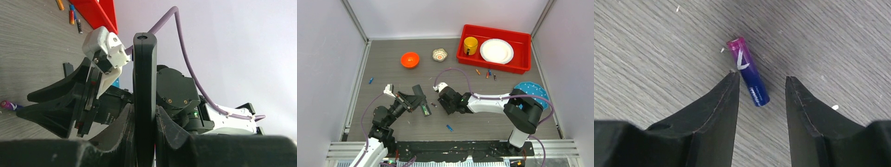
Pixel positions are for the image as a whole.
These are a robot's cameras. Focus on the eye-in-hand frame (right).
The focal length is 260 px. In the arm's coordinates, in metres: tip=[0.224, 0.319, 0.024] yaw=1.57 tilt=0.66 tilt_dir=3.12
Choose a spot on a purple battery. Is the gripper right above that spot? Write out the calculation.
Purple battery: pixel (747, 69)
Where the gripper would land: (761, 78)
Error right in the picture ≈ -0.008 m
Error up in the picture ≈ 0.006 m
Picture right, in the arm's axes = (cos(yaw), sin(yaw)) = (cos(1.57), sin(1.57)) = (0.001, 1.000)
Picture up, in the arm's axes = (-sin(yaw), cos(yaw)) = (-1.000, 0.001)
Move = error right × picture right + error up × picture up = -0.008 × (0.001, 1.000) + 0.006 × (-1.000, 0.001) = (-0.006, -0.008) m
New position = tip + move = (0.224, 0.319) + (-0.006, -0.008) = (0.218, 0.311) m
Length of the move = √((-0.006)² + (-0.008)²) = 0.010 m
Lined up (within 0.02 m)? 0.010 < 0.02, so yes
